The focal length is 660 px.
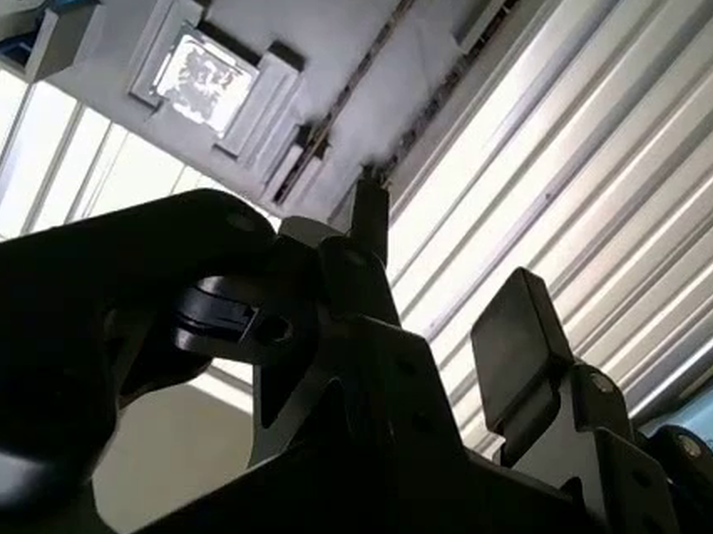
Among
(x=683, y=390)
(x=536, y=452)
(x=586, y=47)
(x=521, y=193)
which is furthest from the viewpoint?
(x=683, y=390)

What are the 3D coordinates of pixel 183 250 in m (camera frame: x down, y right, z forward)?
(-0.002, -0.024, 0.094)

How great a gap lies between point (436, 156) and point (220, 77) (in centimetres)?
10.8

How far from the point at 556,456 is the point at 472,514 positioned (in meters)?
0.041

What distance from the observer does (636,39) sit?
0.295m

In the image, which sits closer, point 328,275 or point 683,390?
point 328,275

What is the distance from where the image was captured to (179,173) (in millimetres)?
343

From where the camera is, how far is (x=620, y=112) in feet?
1.023

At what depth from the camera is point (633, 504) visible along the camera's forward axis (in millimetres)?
81

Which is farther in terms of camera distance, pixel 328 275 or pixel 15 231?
pixel 15 231

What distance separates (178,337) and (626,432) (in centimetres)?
7.4

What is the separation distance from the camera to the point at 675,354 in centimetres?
37.6

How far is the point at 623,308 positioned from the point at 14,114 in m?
0.333

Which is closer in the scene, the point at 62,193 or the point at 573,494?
the point at 573,494

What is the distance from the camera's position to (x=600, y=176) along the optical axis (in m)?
0.328

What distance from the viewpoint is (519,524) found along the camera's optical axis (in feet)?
0.259

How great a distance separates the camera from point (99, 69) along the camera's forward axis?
0.313 meters

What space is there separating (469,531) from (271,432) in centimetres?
5.0

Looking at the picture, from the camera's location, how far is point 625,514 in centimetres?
7.9

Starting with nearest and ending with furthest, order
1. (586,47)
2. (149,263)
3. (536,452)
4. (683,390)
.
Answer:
1. (149,263)
2. (536,452)
3. (586,47)
4. (683,390)

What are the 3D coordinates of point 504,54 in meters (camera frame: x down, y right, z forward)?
(-0.096, 0.067, 0.297)

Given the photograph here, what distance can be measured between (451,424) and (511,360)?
5.9 cm

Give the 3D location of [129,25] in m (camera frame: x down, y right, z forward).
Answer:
(-0.106, -0.100, 0.303)
